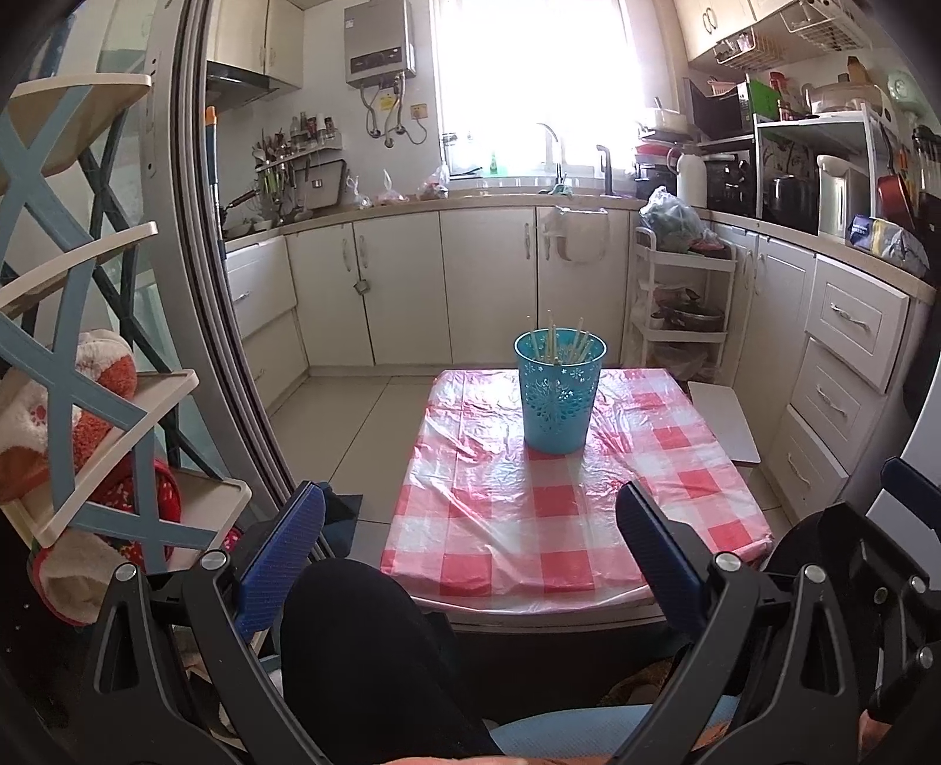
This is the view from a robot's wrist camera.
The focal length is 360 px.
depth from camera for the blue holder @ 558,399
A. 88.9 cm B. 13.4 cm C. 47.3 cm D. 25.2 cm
C.
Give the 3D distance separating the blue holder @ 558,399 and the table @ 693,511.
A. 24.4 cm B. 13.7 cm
A.
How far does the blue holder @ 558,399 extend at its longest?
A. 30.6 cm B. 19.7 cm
B.
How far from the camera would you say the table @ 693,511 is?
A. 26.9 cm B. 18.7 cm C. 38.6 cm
C.
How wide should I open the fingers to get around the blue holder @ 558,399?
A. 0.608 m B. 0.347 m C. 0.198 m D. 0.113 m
D.
